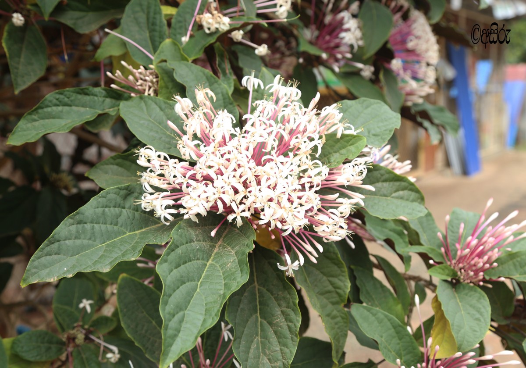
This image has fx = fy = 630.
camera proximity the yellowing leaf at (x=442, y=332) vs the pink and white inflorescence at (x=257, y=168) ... The pink and white inflorescence.
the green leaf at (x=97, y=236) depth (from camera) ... 44.4 centimeters.
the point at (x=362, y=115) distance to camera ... 52.6 centimeters.
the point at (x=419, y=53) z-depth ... 76.1 centimeters.
